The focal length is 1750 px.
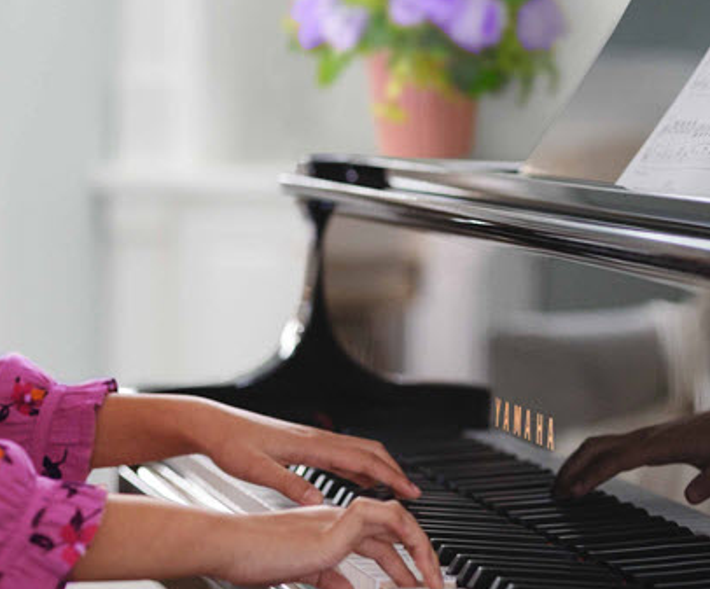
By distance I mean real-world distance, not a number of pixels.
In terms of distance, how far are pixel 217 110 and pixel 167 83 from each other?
218 mm

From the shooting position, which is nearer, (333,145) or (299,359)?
(299,359)

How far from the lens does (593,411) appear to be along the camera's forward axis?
146 cm

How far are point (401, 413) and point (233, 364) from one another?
8.60 ft

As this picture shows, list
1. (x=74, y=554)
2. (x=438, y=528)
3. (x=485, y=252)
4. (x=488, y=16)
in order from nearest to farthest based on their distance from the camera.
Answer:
(x=74, y=554) < (x=438, y=528) < (x=485, y=252) < (x=488, y=16)

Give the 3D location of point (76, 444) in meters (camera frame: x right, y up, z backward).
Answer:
(-0.25, -0.14, -1.57)

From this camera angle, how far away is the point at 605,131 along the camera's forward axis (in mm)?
1883

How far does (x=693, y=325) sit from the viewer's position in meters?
1.34

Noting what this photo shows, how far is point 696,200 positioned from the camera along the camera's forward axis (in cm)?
133

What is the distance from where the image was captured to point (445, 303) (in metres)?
1.70

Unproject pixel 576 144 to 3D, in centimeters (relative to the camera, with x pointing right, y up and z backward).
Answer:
(24, 17, -193)

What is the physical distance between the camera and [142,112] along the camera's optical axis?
4.40 metres

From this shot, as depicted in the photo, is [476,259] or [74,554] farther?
[476,259]

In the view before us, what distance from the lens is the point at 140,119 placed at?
4.41 metres

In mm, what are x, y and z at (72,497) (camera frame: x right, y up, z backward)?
(-173, -124, -1071)

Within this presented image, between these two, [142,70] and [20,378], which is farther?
[142,70]

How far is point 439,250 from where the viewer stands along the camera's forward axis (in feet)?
5.59

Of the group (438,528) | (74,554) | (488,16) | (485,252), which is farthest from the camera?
(488,16)

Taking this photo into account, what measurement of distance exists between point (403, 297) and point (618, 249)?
47 centimetres

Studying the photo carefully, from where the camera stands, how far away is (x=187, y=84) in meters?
4.43

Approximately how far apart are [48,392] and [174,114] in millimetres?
2893

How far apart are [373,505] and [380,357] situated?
627mm

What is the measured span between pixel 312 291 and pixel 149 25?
267 centimetres
